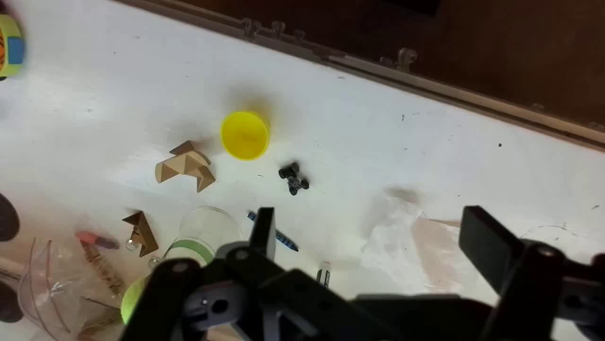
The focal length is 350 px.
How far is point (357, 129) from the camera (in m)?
0.413
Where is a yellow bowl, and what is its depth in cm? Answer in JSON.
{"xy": [244, 129], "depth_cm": 41.7}
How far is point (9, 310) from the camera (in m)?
0.608
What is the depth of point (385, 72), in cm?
41.6
